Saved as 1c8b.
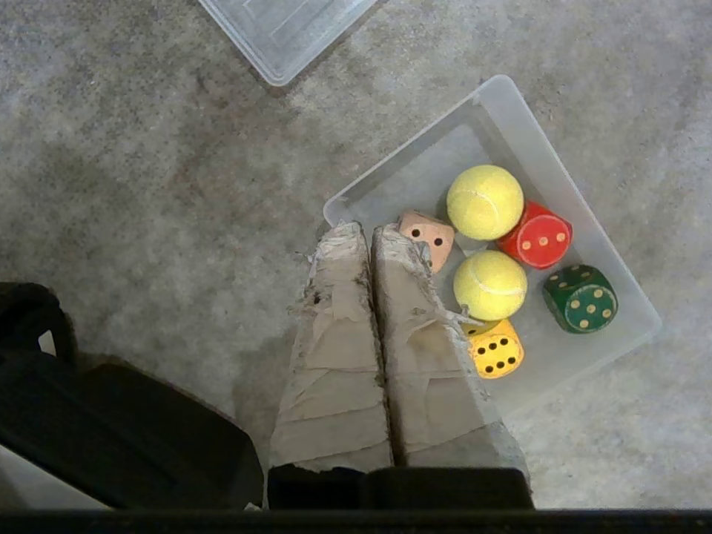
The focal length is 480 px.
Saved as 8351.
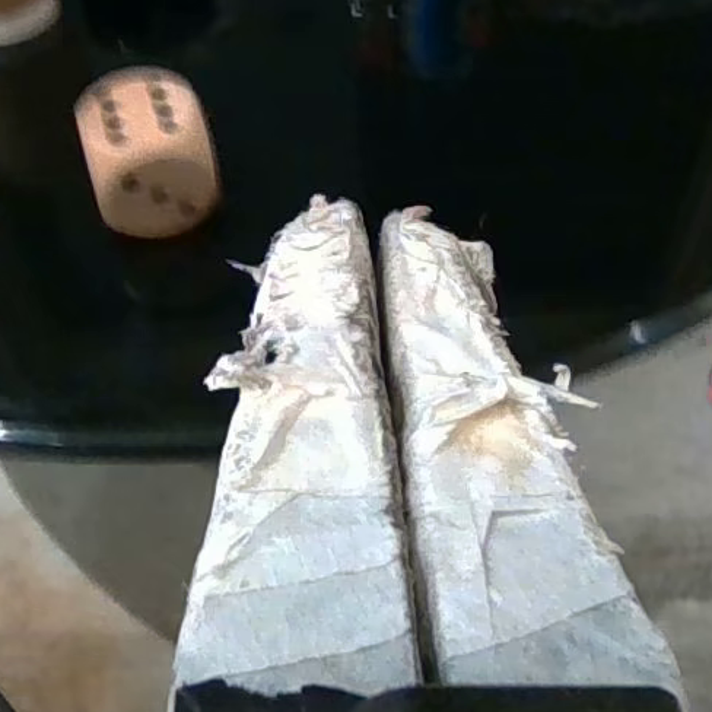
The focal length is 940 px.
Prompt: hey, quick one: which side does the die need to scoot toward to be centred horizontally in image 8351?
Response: right

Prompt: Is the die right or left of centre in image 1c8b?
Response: right

